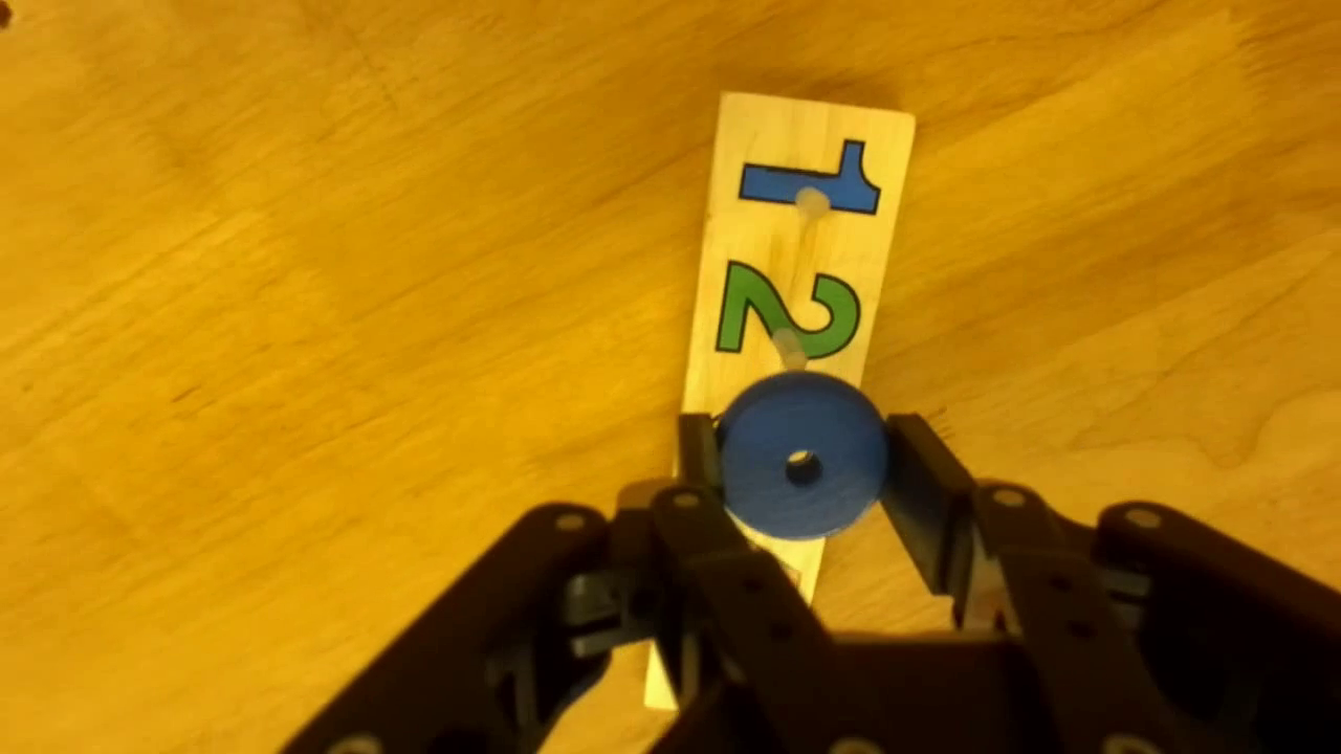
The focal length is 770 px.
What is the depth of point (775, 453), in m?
0.162
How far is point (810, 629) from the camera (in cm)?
8.8
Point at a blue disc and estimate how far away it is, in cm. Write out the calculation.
Position in the image: (803, 443)
Edge pixels: (796, 372), (812, 538)
Span in pixels = sqrt((812 - 796)^2 + (538 - 372)^2) = 167 px
Actual span ≈ 3.6 cm
Depth = focal length * actual span / span in pixels = 770 * 3.6 / 167 = 16.6 cm
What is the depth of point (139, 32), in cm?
20.6
